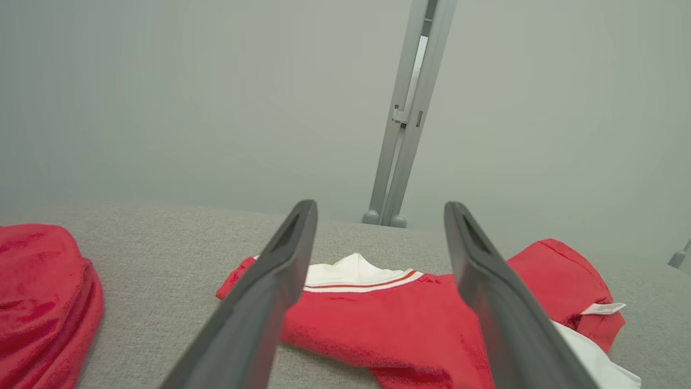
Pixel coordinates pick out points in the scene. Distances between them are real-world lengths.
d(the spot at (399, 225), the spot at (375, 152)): 20 centimetres
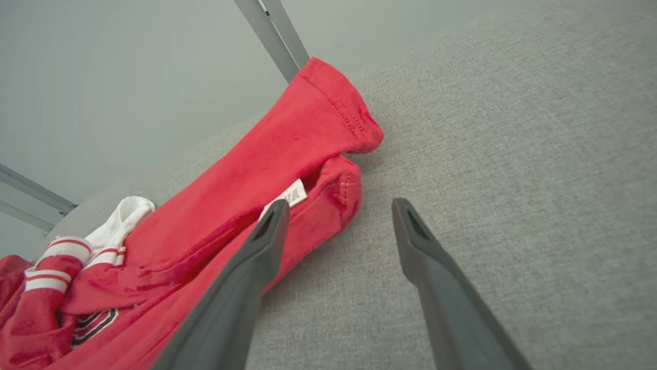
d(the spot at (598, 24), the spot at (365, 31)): 42 centimetres
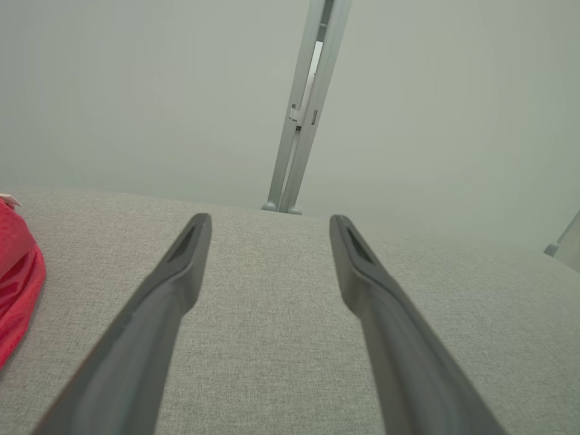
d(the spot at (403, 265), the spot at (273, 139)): 45 centimetres
